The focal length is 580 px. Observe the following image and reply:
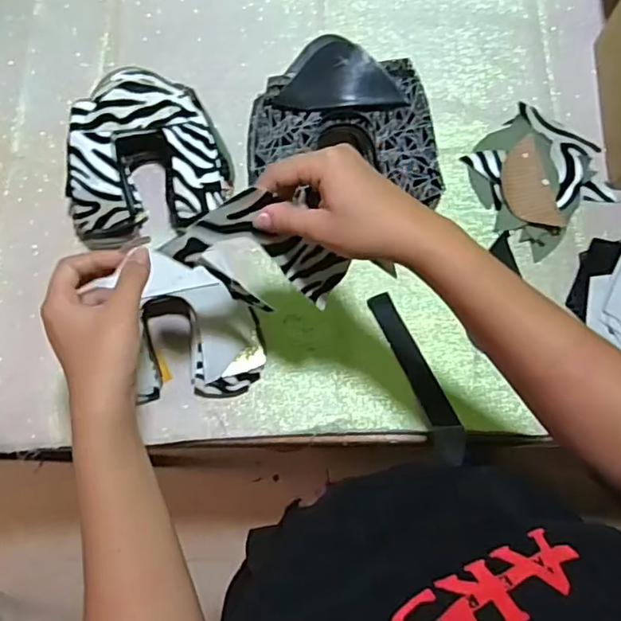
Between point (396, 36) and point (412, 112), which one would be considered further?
point (396, 36)

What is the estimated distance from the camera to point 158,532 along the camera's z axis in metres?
0.364

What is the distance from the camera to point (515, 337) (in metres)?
0.362

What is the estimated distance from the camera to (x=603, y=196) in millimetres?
634

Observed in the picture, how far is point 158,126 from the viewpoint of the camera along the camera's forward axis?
0.595 meters

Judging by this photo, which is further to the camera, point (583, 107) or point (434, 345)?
point (583, 107)

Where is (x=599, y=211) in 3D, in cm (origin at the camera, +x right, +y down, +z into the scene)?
(31.6, -10.9, 63.4)

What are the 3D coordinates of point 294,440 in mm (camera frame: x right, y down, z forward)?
(-16, 130, 580)

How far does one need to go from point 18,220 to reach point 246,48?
13.30 inches

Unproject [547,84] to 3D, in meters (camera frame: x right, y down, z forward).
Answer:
(0.280, -0.267, 0.685)

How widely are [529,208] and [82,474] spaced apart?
50.9 cm

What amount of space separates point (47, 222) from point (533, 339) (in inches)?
20.85

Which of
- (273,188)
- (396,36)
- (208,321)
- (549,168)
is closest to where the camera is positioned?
(273,188)

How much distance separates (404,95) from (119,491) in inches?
17.70

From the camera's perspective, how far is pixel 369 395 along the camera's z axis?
586 mm

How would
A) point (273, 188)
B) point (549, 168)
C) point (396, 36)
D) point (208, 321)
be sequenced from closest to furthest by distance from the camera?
point (273, 188) → point (208, 321) → point (549, 168) → point (396, 36)

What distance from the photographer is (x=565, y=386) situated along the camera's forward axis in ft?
1.156

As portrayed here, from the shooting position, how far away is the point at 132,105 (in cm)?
58.9

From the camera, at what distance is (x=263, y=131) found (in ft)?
1.926

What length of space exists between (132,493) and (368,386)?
288 millimetres

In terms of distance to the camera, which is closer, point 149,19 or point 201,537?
point 201,537

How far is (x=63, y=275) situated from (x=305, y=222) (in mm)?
173

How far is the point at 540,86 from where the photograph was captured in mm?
683
